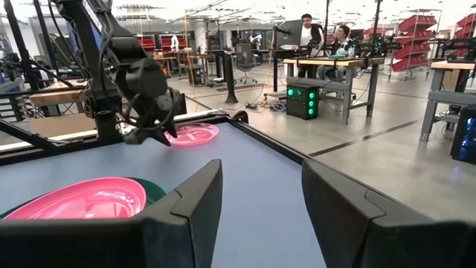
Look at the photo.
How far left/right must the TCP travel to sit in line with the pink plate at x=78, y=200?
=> left 10.2 inches
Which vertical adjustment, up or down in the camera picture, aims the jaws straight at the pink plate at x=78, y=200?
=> down
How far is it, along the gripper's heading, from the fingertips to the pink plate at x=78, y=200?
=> approximately 8.5 inches
